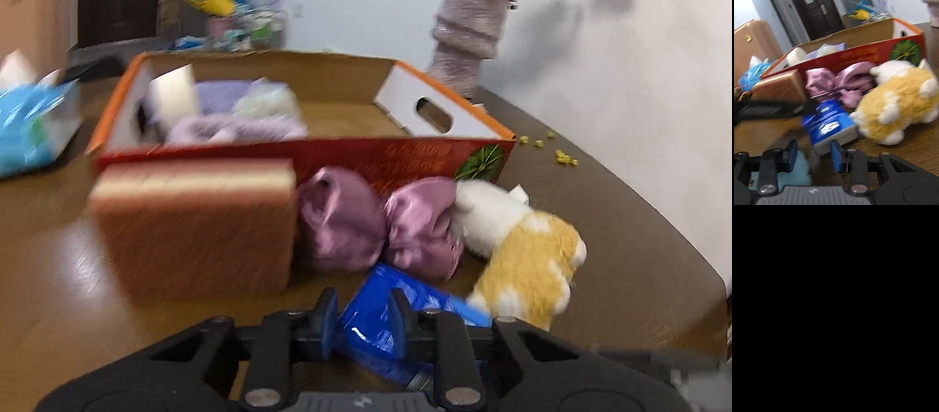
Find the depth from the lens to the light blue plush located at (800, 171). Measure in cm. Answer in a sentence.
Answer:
I'd estimate 13.4 cm.
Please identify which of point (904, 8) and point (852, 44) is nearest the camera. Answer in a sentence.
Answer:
That's point (852, 44).
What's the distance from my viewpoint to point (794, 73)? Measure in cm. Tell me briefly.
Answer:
23.9 cm from the camera.
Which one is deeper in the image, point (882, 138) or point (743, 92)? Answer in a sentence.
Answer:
I think point (743, 92).
